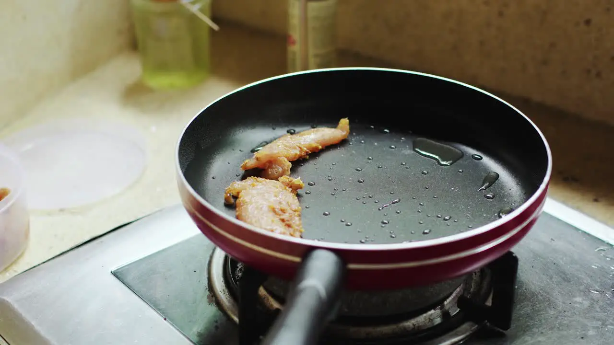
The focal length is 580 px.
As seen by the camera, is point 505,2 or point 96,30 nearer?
point 505,2

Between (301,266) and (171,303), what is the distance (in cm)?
22

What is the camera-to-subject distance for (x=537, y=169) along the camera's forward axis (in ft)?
2.08

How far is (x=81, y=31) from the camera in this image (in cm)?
112

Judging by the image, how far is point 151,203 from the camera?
2.73 feet

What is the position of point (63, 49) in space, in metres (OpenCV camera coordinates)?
(-0.46, -0.23, 1.09)

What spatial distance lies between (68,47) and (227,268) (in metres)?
0.68

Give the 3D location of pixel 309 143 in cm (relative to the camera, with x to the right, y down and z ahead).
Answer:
(0, -4, 71)

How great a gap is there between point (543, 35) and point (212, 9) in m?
0.80

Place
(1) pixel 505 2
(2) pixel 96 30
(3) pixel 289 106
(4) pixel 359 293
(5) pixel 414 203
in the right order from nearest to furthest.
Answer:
(4) pixel 359 293 < (5) pixel 414 203 < (3) pixel 289 106 < (1) pixel 505 2 < (2) pixel 96 30

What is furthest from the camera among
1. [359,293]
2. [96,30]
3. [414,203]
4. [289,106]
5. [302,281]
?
[96,30]

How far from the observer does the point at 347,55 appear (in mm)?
1229

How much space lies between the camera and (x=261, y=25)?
1363mm

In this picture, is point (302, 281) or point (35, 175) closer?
point (302, 281)

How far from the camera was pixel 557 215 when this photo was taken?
29.3 inches

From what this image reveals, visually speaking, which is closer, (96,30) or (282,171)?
(282,171)

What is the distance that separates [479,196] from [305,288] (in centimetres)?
30

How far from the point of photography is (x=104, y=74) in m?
1.20

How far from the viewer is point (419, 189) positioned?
0.65 metres

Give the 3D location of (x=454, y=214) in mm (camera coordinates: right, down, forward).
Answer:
(156, 44, 613)

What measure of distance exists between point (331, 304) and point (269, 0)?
1.00m

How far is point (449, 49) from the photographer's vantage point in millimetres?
1088

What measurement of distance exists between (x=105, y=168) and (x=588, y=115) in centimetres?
81
